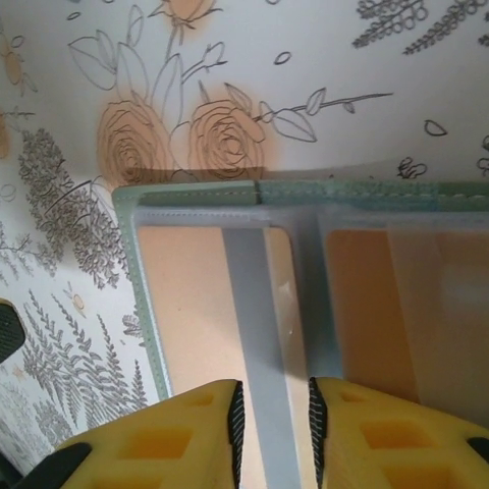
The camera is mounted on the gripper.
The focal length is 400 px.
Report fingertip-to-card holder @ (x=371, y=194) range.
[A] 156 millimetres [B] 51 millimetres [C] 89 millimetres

B

